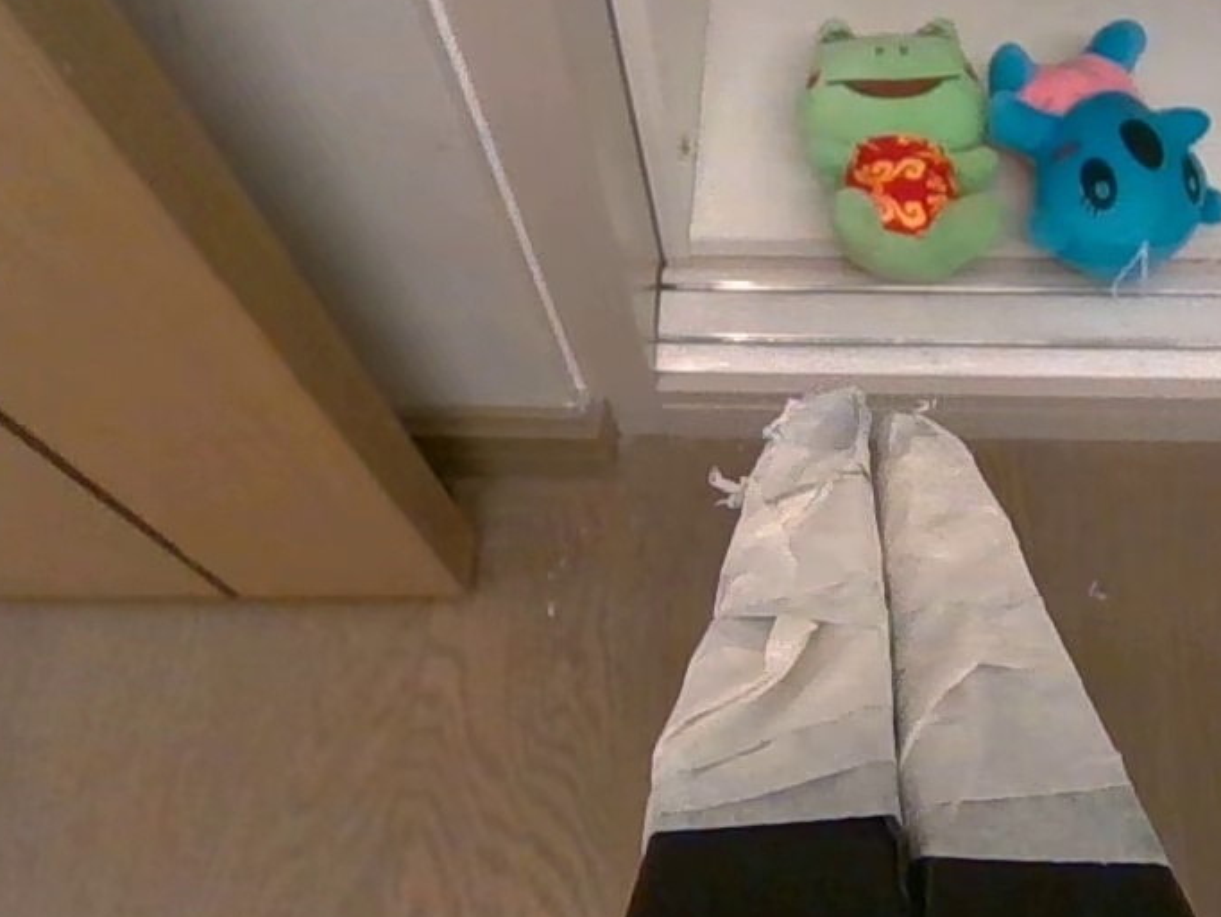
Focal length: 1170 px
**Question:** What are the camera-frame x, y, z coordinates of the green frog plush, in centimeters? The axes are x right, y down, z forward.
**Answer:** (9.4, -24.2, 74.0)

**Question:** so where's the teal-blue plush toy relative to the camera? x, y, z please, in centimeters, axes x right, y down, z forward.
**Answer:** (22.6, -16.9, 69.5)

